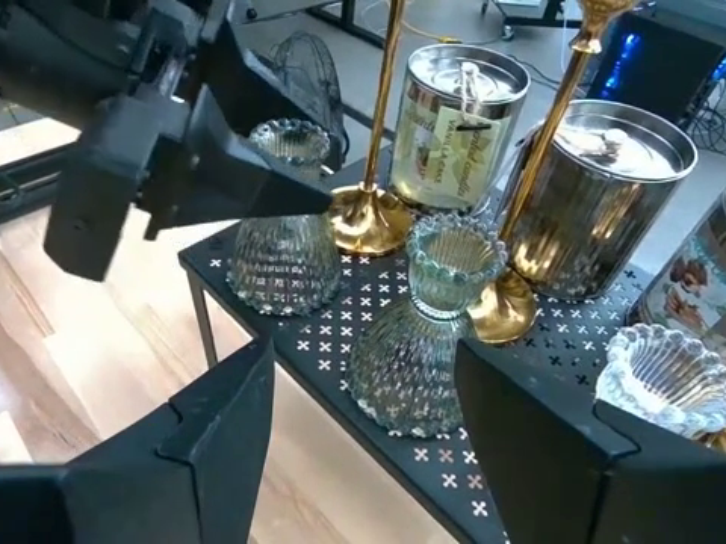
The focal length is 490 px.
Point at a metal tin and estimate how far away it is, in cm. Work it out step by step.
Pixel: (454, 133)
Edge pixels: (399, 113), (508, 140)
Size in the image = sqrt((508 - 399)**2 + (140 - 113)**2) = 112 px
Actual size ~ 6.7 cm
Distance = focal length * actual size / size in the image = 490 * 6.7 / 112 = 29.3 cm
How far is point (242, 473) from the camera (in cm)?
7.8
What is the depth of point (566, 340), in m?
0.275
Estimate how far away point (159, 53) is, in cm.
19.5
